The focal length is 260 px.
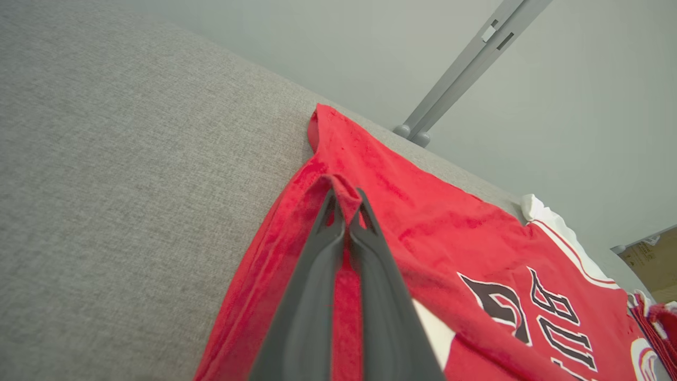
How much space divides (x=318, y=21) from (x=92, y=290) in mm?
476

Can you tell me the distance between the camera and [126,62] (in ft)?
0.536

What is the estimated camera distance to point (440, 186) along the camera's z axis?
24.0 cm

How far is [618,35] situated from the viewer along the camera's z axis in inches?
16.47

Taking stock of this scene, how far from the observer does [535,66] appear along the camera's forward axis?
47.4 cm

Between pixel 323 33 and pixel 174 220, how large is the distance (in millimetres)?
443

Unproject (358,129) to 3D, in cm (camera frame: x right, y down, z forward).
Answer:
(1.7, -4.5, 21.8)

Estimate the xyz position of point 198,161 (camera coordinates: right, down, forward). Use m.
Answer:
(-0.078, -0.012, 0.144)

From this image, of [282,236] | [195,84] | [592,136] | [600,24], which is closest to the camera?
[282,236]

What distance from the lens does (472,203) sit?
24.0 centimetres

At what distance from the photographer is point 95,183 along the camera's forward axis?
4.43 inches

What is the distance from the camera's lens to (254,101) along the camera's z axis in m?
0.197

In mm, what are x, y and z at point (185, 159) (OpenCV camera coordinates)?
(-83, -13, 140)

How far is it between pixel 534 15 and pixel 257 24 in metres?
0.470

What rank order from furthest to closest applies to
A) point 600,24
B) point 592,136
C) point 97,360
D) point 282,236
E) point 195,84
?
1. point 592,136
2. point 600,24
3. point 195,84
4. point 282,236
5. point 97,360

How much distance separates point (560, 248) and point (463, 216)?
0.458ft

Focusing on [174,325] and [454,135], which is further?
[454,135]

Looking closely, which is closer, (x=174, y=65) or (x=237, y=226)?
(x=237, y=226)

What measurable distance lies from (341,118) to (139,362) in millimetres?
187

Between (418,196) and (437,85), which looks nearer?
(418,196)

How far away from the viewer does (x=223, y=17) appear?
0.439 metres

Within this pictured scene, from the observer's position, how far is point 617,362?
0.200m

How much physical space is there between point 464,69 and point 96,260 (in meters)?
0.572
